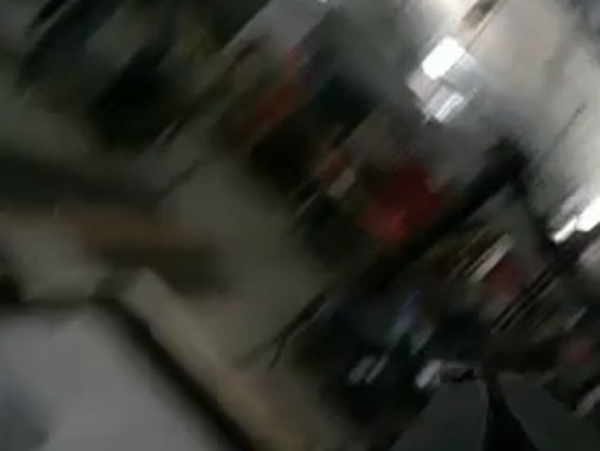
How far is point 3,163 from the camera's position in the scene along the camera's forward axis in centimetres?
256.7

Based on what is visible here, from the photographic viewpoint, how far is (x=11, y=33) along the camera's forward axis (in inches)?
137.77

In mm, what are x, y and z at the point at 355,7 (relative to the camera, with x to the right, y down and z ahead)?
(316, -1175, 3852)

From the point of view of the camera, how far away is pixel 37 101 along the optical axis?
10.519ft

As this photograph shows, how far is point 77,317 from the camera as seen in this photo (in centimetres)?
62.2

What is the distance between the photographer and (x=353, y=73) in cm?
388.1

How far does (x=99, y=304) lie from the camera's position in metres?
0.668

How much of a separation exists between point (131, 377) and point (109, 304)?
98 millimetres

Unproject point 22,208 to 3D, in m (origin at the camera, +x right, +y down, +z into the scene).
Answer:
(-0.867, -0.047, 2.413)

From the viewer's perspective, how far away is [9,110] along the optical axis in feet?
9.617

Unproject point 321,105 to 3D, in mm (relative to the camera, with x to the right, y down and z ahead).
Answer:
(134, -653, 3918)

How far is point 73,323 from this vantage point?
614 mm

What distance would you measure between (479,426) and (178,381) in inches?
23.94

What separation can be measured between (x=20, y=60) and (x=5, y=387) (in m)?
3.157

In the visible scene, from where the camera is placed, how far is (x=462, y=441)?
0.250 ft

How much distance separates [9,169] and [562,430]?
2667mm
